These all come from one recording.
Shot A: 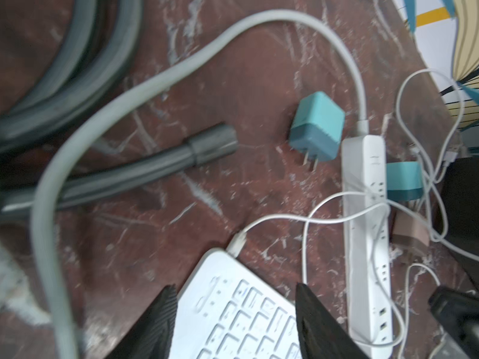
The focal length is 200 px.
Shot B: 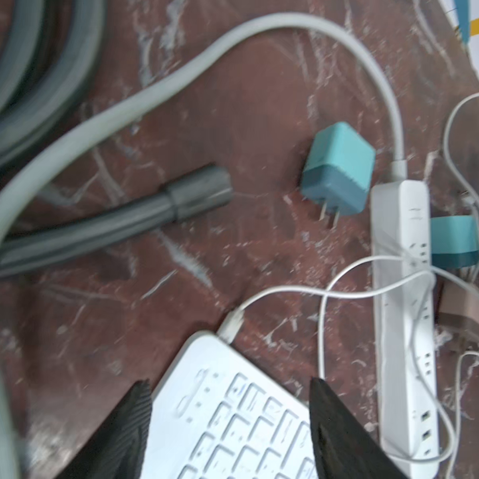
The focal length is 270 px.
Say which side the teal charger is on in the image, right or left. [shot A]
right
